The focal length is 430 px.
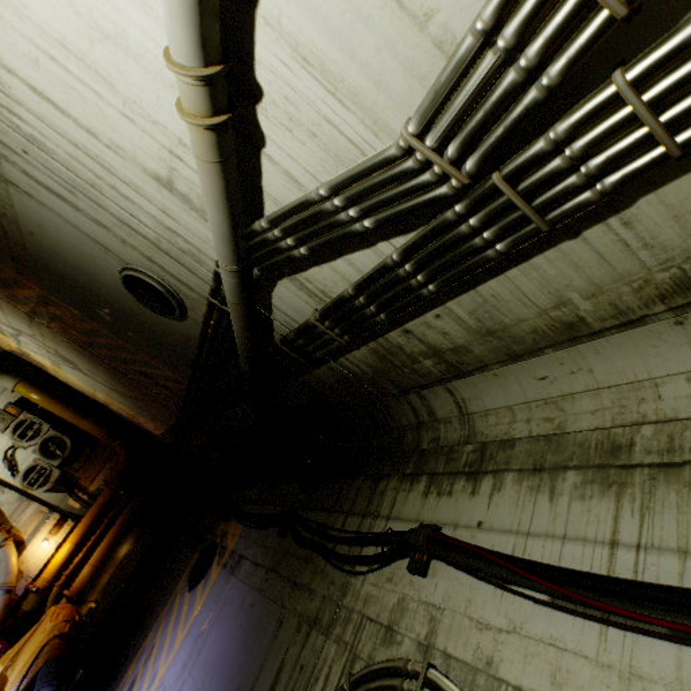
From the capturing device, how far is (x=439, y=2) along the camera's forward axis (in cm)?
172

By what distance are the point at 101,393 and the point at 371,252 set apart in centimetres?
1183

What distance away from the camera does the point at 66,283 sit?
20.5 ft

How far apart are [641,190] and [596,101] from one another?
21.0 inches

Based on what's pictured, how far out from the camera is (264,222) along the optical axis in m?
3.05

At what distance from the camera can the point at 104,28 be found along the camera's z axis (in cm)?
252

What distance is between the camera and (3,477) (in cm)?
1240

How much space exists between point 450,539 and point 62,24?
166 inches

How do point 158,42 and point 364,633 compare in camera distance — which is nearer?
point 158,42

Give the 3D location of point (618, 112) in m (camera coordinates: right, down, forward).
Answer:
(1.07, -0.91, 1.67)

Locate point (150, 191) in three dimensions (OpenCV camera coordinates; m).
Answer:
(-1.61, -1.27, 3.60)

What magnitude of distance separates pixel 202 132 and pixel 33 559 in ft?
46.1

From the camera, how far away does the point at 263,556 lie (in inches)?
237

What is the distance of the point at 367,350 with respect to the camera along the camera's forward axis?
4145mm

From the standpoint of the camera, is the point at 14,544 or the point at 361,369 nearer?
the point at 361,369

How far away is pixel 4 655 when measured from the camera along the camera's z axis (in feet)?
32.6

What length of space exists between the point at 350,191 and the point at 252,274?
146 centimetres

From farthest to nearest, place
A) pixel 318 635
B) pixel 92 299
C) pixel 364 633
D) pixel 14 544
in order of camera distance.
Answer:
pixel 14 544 → pixel 92 299 → pixel 318 635 → pixel 364 633

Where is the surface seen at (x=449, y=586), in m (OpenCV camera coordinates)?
(0.75, 1.73, 3.08)

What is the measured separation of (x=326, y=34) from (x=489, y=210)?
3.76ft

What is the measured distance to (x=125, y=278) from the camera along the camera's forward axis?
505 cm

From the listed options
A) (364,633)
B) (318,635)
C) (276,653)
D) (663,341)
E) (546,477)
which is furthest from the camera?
(276,653)

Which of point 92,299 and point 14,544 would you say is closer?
point 92,299
